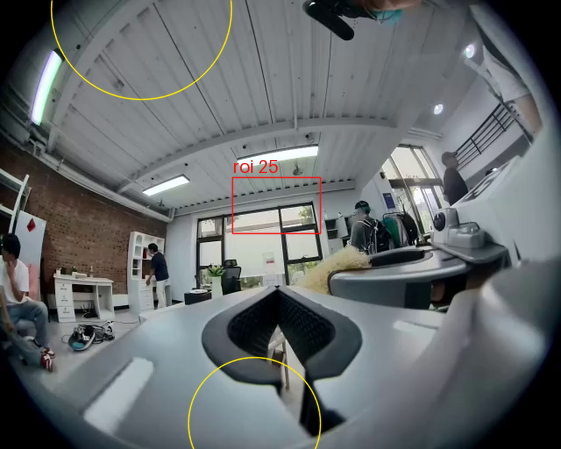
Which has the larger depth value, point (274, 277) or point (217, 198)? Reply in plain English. Ranking point (274, 277) and point (217, 198) by depth, the farther comes out as point (217, 198).
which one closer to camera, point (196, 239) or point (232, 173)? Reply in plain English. Between point (196, 239) and point (232, 173), the one that comes first in depth is point (232, 173).
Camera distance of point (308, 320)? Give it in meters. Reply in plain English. From the lens, point (308, 320) is about 0.08 metres away.
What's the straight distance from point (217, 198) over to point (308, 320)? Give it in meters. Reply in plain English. Point (217, 198) and point (308, 320) sit about 3.90 metres from each other.
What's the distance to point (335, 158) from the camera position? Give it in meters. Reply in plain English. Relative to the camera, point (335, 158) sits at a depth of 2.45 metres.
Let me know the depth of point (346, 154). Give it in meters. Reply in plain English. The camera sees point (346, 154) at a depth of 2.34 metres.
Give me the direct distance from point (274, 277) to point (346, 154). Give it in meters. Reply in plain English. Going straight from point (274, 277) to point (346, 154) covers 2.95 metres.
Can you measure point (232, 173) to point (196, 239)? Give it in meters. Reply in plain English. Between point (232, 173) and point (196, 239), the distance is 2.47 metres.
